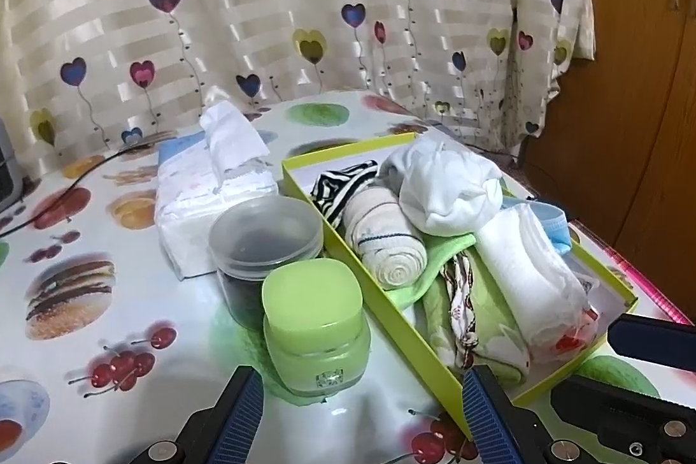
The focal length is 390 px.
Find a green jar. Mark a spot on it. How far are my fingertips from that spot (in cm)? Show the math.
Where the fingertips would meet: at (359, 372), depth ≈ 13.1 cm
Green jar: at (317, 333), depth ≈ 17.3 cm
Ahead = object depth - fingertip depth = 17.3 - 13.1 = 4.2 cm
Right of the fingertips ≈ -1.9 cm
Down from the fingertips ≈ -0.7 cm
Total distance = sqrt(ahead^2 + right^2 + down^2) = sqrt(4.2^2 + (-1.9)^2 + (-0.7)^2) = 4.7 cm
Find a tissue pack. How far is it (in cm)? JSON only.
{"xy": [211, 169], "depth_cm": 25.5}
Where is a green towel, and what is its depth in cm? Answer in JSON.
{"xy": [441, 250], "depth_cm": 23.9}
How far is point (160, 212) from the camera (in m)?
0.24
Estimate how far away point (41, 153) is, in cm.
48.6
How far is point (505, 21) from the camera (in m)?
0.77
